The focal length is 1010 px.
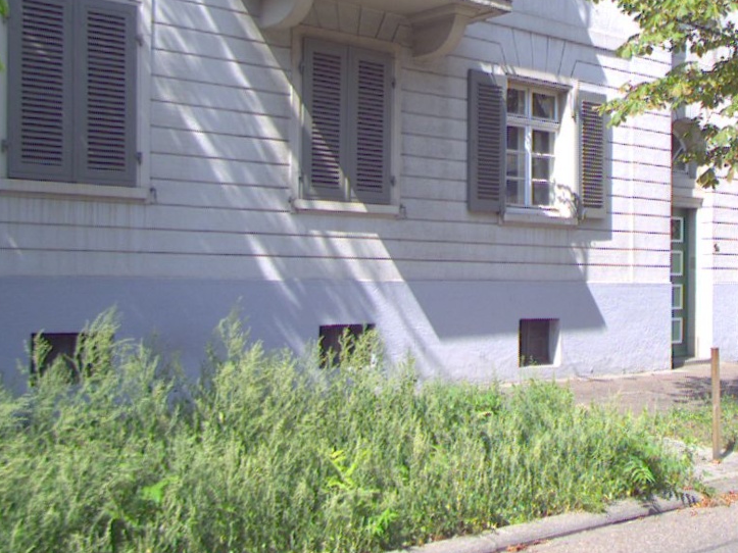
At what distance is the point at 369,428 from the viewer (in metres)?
6.56

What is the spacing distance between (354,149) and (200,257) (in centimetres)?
215

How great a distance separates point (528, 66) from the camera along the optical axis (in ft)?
42.3

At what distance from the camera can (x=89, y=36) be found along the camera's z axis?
9576mm

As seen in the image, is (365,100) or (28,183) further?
(365,100)

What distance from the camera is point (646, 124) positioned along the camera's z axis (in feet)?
46.9

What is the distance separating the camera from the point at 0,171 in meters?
9.10

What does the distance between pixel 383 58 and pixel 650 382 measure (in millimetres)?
5162

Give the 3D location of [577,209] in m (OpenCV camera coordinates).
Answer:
(2.81, -0.86, 13.38)

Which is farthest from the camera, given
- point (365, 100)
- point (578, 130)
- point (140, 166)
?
point (578, 130)

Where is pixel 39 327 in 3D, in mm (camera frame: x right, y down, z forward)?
(-2913, 437, 9316)

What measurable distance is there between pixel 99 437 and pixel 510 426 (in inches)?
119

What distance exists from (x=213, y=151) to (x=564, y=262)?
5.21 meters

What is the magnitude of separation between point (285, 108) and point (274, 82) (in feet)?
0.92

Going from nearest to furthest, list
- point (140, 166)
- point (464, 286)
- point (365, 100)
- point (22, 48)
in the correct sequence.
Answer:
point (22, 48)
point (140, 166)
point (365, 100)
point (464, 286)

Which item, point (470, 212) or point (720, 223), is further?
point (720, 223)

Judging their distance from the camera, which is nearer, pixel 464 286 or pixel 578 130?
pixel 464 286

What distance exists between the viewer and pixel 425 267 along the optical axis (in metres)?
11.9

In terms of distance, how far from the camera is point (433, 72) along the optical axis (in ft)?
39.3

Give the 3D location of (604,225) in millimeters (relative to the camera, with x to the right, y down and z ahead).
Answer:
(3273, -666, 13775)

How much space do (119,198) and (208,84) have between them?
4.78 ft

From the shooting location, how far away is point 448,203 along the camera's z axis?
477 inches

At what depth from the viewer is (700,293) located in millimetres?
15813
